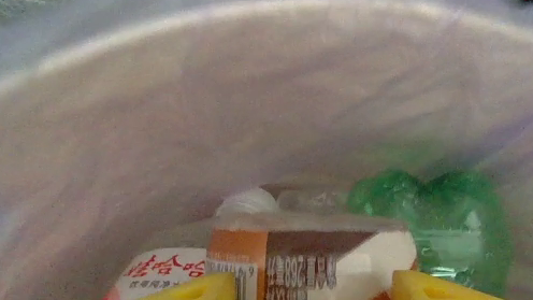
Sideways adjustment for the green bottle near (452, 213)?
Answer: 1.8 inches right
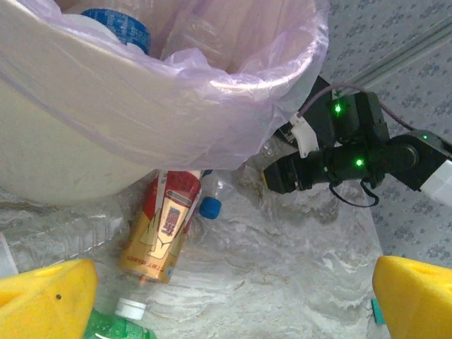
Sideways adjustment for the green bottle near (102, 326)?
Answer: 5.1 inches left
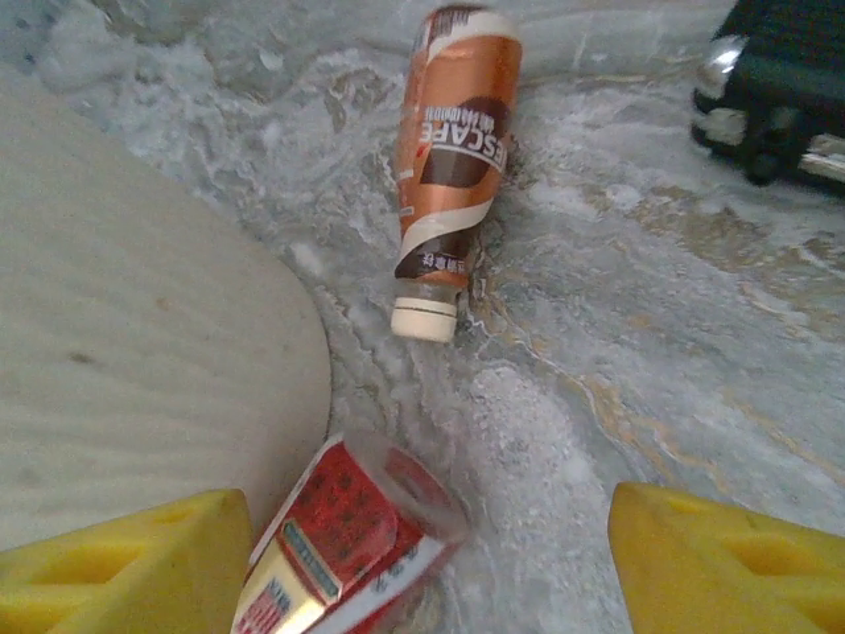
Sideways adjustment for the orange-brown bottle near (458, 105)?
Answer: 0.6 inches right
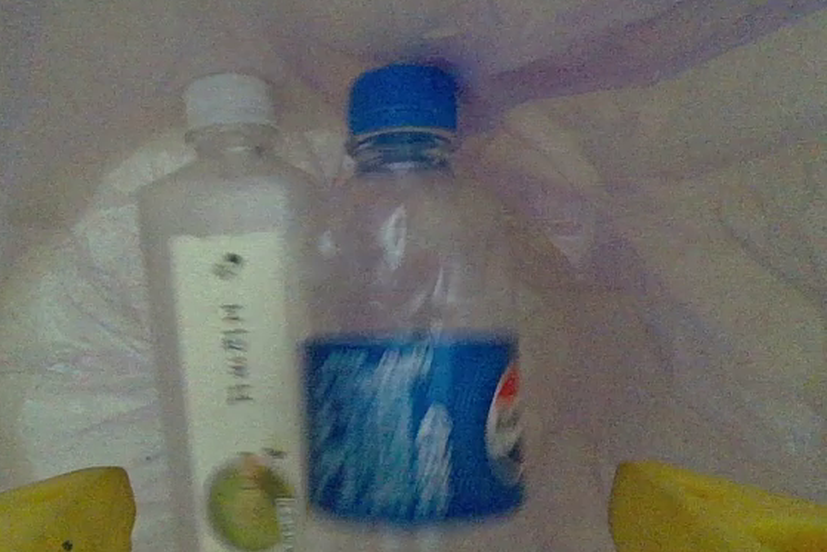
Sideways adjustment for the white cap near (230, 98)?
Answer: 1.7 inches left
